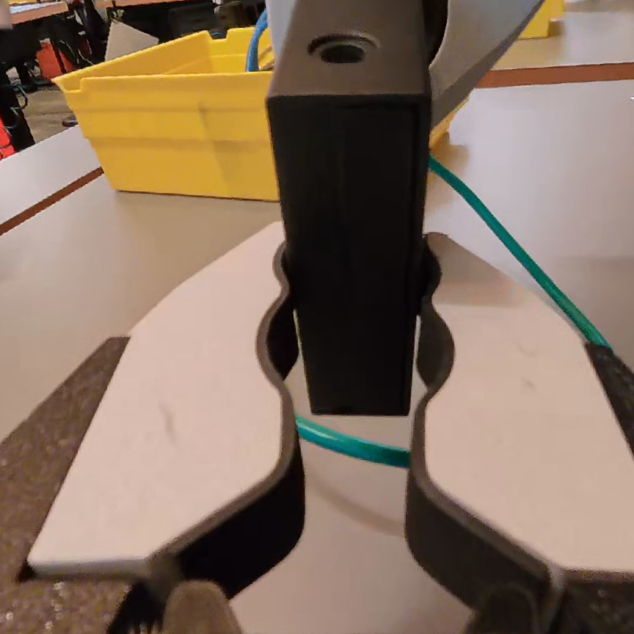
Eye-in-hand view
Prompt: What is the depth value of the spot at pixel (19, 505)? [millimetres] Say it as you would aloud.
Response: seventy-two millimetres

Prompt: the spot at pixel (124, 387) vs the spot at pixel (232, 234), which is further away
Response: the spot at pixel (232, 234)

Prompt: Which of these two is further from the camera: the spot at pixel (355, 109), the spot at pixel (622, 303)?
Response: the spot at pixel (622, 303)

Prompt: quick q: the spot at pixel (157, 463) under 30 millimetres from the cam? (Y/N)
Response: N

